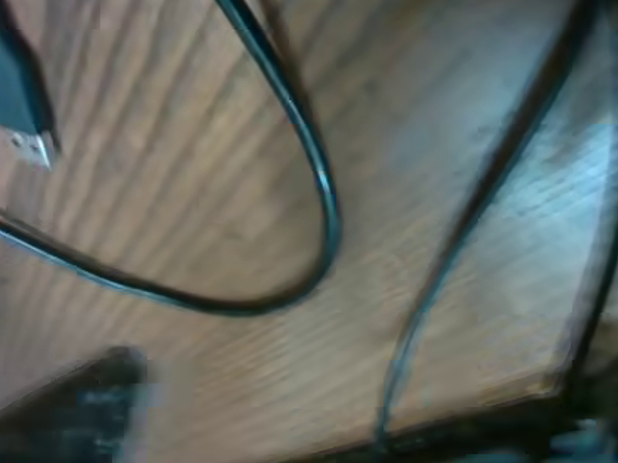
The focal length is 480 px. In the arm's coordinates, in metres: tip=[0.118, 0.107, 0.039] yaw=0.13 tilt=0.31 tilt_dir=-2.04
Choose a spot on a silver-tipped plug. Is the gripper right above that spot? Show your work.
Silver-tipped plug: pixel (28, 142)
Spot straight below the gripper: (412, 207)
Gap right in the image ≈ -0.119 m
Gap up in the image ≈ 0.008 m
Image right, in the arm's axes = (cos(yaw), sin(yaw)) = (cos(0.13), sin(0.13)) = (0.992, 0.130)
Image up, in the arm's axes = (-sin(yaw), cos(yaw)) = (-0.130, 0.992)
Move = gap right × image right + gap up × image up = -0.119 × (0.992, 0.130) + 0.008 × (-0.130, 0.992) = (-0.119, -0.008) m
New position = tip + move = (0.118, 0.107) + (-0.119, -0.008) = (-0.001, 0.099) m
Distance to move = √((-0.119)² + (-0.008)²) = 0.119 m
Lined up (within 0.02 m)? 0.119 ≥ 0.02, so no
